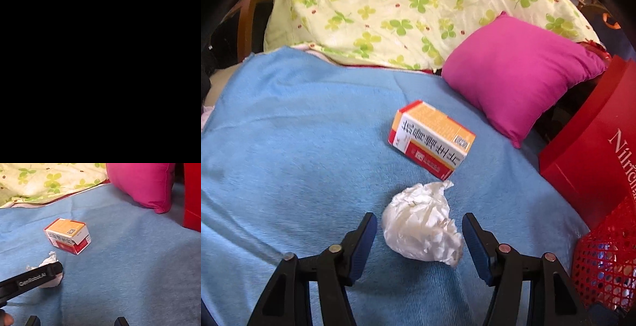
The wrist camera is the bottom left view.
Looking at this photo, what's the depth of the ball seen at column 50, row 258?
The depth is 27.2 cm.
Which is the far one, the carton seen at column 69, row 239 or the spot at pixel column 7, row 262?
The spot at pixel column 7, row 262, I'd say.
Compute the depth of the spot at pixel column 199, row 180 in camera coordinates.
Roughly 21.7 cm from the viewpoint.
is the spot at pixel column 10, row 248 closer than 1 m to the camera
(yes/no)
Yes
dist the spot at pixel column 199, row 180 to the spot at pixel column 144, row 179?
Approximately 16.4 cm.
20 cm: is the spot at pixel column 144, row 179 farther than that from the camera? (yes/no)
Yes
